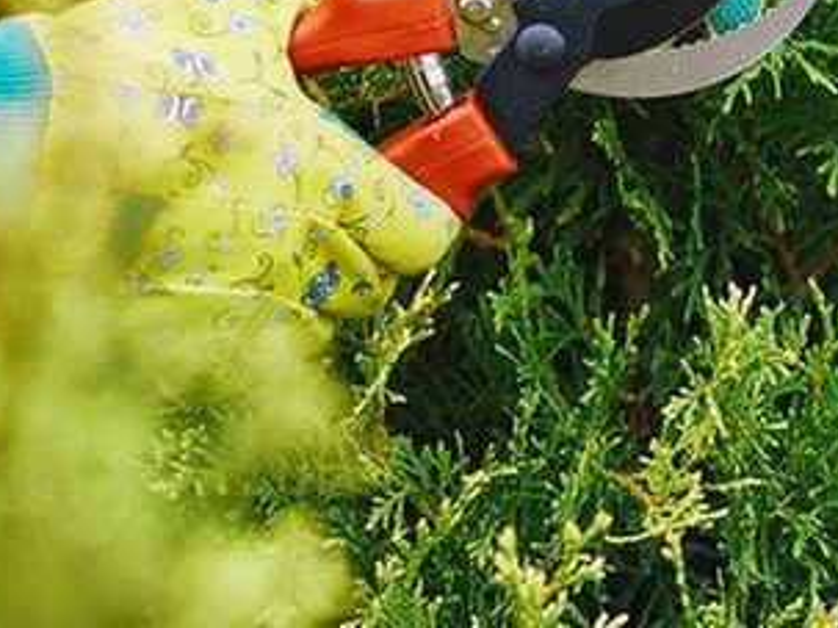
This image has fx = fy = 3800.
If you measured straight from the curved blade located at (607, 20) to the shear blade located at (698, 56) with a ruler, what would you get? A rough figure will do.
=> around 3cm
